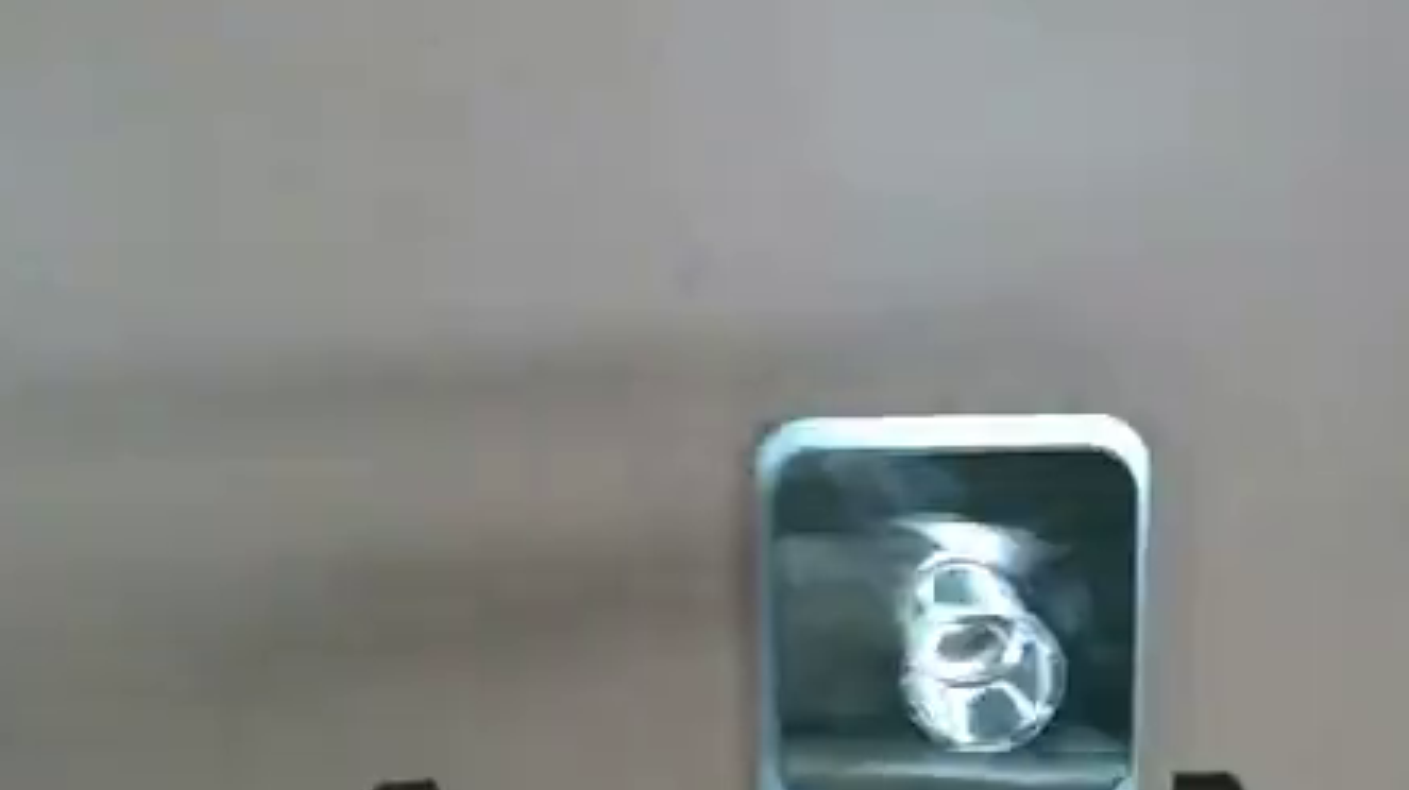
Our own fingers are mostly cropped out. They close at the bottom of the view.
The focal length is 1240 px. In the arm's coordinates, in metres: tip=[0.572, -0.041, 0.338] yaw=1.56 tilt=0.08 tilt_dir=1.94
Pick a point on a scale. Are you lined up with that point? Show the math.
Scale: pixel (839, 680)
Going straight down, the gripper lands at: (804, 424)
Gap right in the image ≈ 0.013 m
Gap up in the image ≈ -0.098 m
Image right, in the arm's axes = (cos(yaw), sin(yaw)) = (cos(1.56), sin(1.56)) = (0.011, 1.000)
Image up, in the arm's axes = (-sin(yaw), cos(yaw)) = (-1.000, 0.011)
Move = gap right × image right + gap up × image up = 0.013 × (0.011, 1.000) + (-0.098) × (-1.000, 0.011) = (0.098, 0.012) m
Goal = tip + move = (0.572, -0.041) + (0.098, 0.012) = (0.670, -0.029) m
Distance to move = √(0.098² + 0.012²) = 0.099 m
Lined up (within 0.02 m)? 0.099 ≥ 0.02, so no
